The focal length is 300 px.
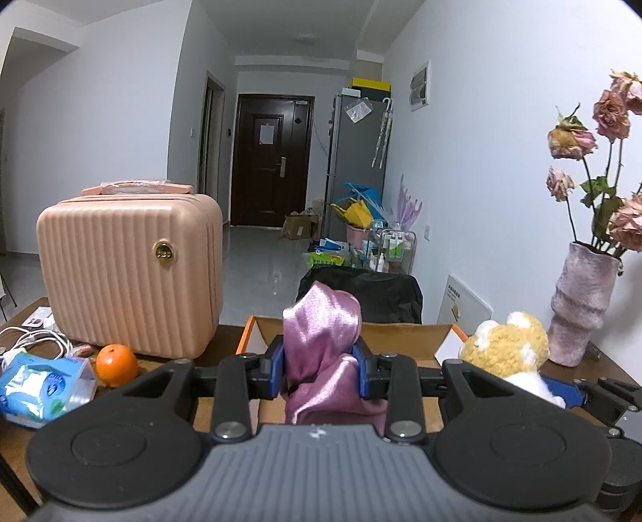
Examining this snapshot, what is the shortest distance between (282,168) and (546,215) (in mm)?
4105

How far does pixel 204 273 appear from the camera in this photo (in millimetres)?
380

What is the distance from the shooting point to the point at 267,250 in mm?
3591

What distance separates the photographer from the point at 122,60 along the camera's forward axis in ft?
5.97

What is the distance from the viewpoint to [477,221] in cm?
121.4

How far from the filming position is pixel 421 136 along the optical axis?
73.59 inches

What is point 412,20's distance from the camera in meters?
1.87

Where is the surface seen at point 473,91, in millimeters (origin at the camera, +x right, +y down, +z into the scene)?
(760, -878, 1155)

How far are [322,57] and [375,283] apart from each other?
389.0 cm

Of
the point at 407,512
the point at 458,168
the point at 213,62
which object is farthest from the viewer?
the point at 213,62

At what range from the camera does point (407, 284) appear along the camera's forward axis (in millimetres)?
1144

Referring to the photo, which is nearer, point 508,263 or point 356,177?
point 508,263

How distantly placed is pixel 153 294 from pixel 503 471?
0.40 meters

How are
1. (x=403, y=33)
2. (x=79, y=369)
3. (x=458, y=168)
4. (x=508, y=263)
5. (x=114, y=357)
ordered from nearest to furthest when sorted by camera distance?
1. (x=79, y=369)
2. (x=114, y=357)
3. (x=508, y=263)
4. (x=458, y=168)
5. (x=403, y=33)

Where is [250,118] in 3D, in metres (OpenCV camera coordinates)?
(-1.056, -2.287, 4.098)

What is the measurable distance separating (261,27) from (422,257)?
10.279ft

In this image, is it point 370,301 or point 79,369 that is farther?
point 370,301

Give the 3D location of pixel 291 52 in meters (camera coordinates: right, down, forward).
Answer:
(-0.400, -3.045, 3.433)

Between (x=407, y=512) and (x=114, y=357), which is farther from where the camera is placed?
(x=114, y=357)

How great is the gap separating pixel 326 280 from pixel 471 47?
1.41m

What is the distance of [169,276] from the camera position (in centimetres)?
34.6

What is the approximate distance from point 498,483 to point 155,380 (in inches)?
3.73

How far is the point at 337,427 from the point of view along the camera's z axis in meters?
0.06
